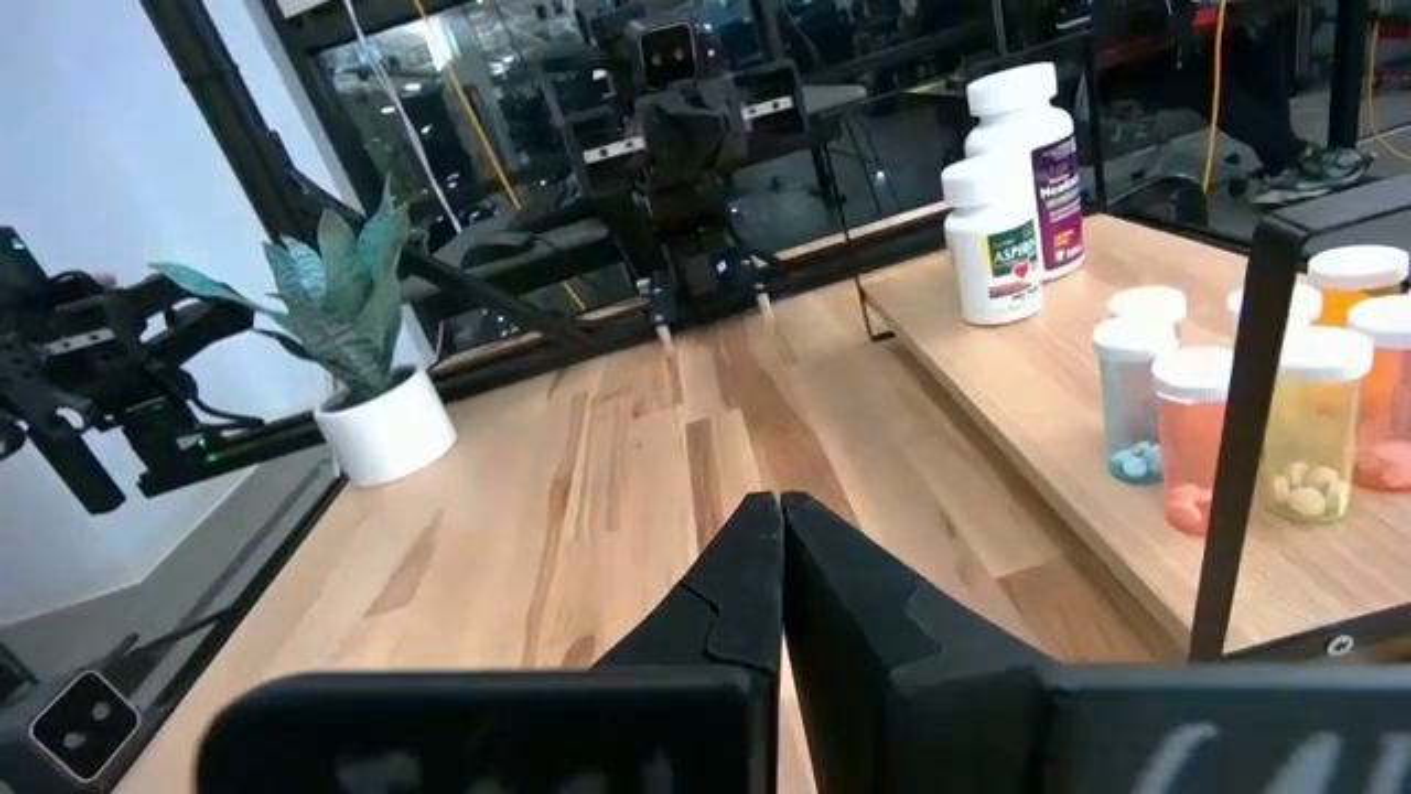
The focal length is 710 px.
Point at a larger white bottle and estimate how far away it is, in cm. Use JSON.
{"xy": [1026, 129], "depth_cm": 42.8}
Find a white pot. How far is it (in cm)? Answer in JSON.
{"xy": [389, 433], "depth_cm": 58.8}
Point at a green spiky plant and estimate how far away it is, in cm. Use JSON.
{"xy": [336, 283], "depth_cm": 55.9}
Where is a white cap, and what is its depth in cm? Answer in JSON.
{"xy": [1193, 367], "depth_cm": 22.6}
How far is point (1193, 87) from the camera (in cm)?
227.6
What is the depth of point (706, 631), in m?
0.063
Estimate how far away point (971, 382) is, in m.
0.386
